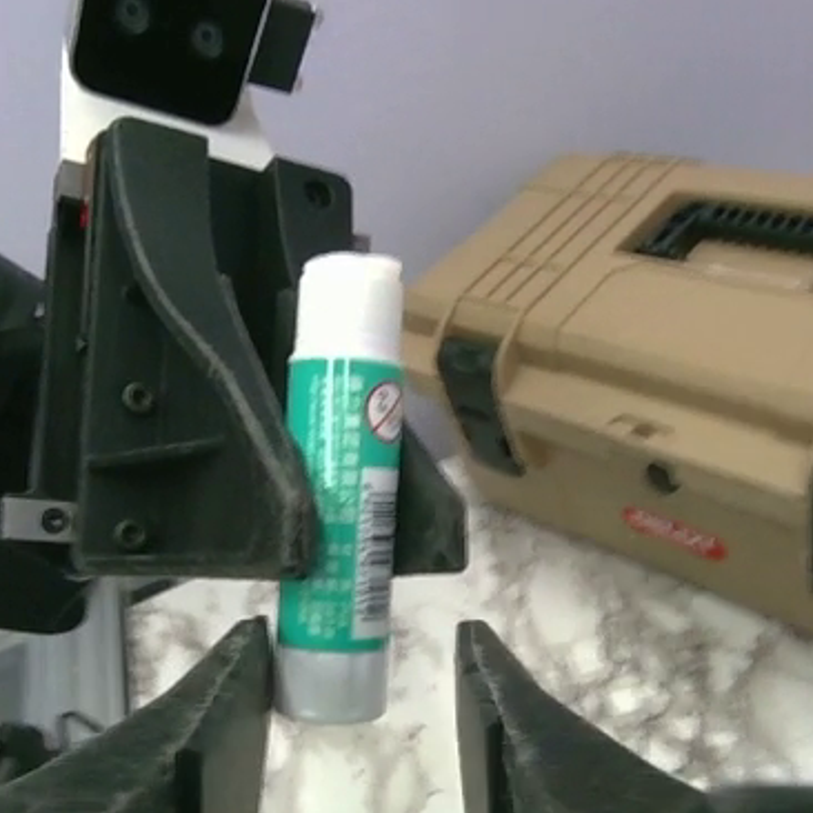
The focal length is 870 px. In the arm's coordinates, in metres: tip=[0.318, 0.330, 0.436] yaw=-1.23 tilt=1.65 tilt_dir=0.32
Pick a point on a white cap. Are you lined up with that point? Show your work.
White cap: at (352, 292)
Going straight down, the gripper lands at: (372, 640)
Error right in the image: about 0.010 m (as if seen from straight overhead; perspective puts the point's pixel left of the landing spot)
Error up in the image: about 0.035 m
Image right, in the arm's axes = (cos(yaw), sin(yaw)) = (cos(-1.23), sin(-1.23)) = (0.334, -0.942)
Image up, in the arm's axes = (-sin(yaw), cos(yaw)) = (0.942, 0.334)
Move = error right * image right + error up * image up = 0.010 * (0.334, -0.942) + 0.035 * (0.942, 0.334) = (0.036, 0.002) m
Target = tip + move = (0.318, 0.330) + (0.036, 0.002) = (0.354, 0.332) m
Distance to move = sqrt(0.036^2 + 0.002^2) = 0.036 m
Lined up (within 0.02 m)? 0.036 >= 0.02, so no
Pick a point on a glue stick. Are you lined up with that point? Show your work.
Glue stick: at (343, 396)
Going straight down, the gripper lands at: (372, 640)
Error right in the image: about 0.005 m (as if seen from straight overhead; perspective puts the point's pixel left of the landing spot)
Error up in the image: about 0.021 m
Image right, in the arm's axes = (cos(yaw), sin(yaw)) = (cos(-1.23), sin(-1.23)) = (0.334, -0.942)
Image up, in the arm's axes = (-sin(yaw), cos(yaw)) = (0.942, 0.334)
Move = error right * image right + error up * image up = 0.005 * (0.334, -0.942) + 0.021 * (0.942, 0.334) = (0.021, 0.002) m
Target = tip + move = (0.318, 0.330) + (0.021, 0.002) = (0.339, 0.332) m
Distance to move = sqrt(0.021^2 + 0.002^2) = 0.021 m
Lined up (within 0.02 m)? 0.021 >= 0.02, so no
